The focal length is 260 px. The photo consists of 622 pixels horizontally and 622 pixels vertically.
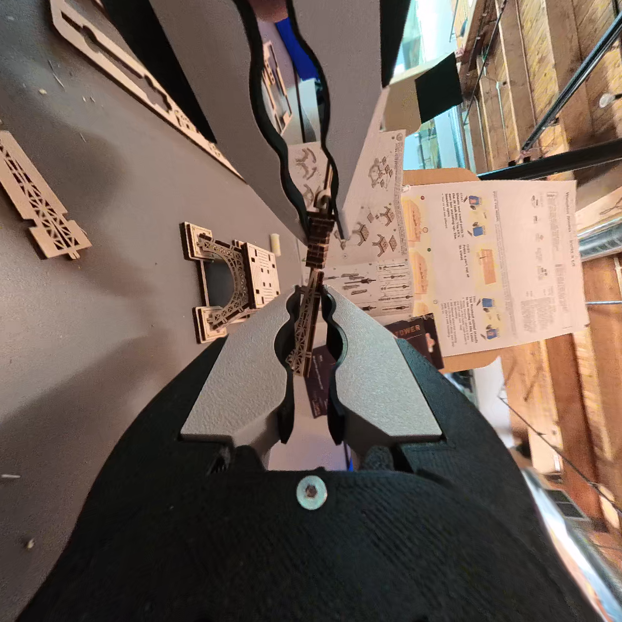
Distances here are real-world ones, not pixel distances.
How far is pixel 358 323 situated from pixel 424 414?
0.138 ft

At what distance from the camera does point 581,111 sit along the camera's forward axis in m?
3.425

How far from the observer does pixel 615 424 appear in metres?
3.350

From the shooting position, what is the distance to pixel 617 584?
9.669 ft

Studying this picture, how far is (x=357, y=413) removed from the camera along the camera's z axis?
0.224 feet

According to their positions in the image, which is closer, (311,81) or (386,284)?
(386,284)

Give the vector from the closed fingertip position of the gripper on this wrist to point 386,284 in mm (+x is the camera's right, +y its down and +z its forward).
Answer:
(111, -25, 233)

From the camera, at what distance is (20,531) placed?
0.296ft

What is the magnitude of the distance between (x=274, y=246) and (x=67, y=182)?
19.9 centimetres

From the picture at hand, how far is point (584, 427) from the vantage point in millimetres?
4400

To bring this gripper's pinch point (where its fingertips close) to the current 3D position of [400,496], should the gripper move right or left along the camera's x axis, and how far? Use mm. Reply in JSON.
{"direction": "right", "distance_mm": 17}

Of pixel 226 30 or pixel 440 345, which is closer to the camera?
pixel 226 30

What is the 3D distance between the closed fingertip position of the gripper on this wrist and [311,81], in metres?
0.736

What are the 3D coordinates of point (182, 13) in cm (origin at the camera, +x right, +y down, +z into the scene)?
(-3.8, -8.9, 7.8)

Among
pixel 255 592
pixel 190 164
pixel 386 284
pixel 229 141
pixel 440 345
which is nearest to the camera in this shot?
pixel 255 592

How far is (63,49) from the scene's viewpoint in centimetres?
12.3

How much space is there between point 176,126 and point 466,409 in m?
0.237

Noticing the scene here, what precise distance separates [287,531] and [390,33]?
0.427 feet

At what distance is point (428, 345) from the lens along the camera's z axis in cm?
40.1

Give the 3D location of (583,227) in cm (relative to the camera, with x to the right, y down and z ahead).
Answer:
(319.1, -97.1, 305.1)

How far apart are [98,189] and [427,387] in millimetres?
172

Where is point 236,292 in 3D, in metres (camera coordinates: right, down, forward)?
(-0.054, -0.013, 0.189)

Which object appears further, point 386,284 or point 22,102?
point 386,284

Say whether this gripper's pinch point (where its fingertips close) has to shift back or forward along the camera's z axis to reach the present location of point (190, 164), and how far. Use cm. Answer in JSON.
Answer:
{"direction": "forward", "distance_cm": 4.3}

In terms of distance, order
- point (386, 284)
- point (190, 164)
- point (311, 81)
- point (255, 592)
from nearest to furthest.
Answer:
point (255, 592)
point (190, 164)
point (386, 284)
point (311, 81)

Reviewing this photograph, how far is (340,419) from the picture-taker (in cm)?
7.1

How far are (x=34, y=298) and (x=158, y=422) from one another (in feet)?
0.279
